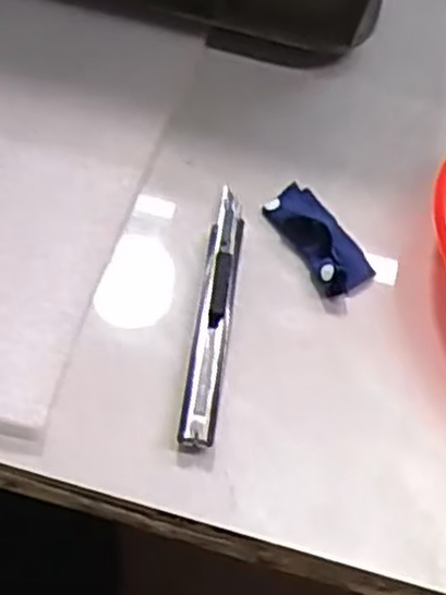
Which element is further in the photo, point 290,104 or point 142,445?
point 290,104

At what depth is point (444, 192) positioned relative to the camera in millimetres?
413

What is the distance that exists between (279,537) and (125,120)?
0.774 feet

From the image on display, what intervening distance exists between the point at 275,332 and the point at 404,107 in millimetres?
162

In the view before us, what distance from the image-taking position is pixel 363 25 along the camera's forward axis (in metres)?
0.47

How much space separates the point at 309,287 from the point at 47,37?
0.740ft

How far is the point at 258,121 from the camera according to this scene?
0.46m

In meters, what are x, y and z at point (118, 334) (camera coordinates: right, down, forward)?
(-0.047, 0.017, 0.367)

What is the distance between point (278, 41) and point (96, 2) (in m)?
0.10

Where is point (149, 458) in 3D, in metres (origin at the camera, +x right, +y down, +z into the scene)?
(-0.030, 0.066, 0.331)

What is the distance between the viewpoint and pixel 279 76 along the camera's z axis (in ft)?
1.58

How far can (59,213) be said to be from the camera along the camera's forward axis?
0.40 meters

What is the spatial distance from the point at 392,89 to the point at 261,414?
0.22 meters

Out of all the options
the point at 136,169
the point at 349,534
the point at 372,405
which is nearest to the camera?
the point at 349,534

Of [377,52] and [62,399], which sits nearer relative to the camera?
[62,399]

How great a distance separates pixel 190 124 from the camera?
0.45 metres

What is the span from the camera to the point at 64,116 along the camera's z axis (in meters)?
0.44

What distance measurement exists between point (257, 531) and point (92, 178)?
198 millimetres

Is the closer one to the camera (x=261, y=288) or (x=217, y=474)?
(x=217, y=474)

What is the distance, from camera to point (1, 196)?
15.90 inches

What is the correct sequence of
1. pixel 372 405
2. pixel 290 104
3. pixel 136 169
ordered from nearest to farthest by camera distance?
pixel 372 405, pixel 136 169, pixel 290 104

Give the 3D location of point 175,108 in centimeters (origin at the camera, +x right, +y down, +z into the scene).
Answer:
(-2.6, -10.0, 45.6)

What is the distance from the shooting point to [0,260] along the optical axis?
38.1 cm
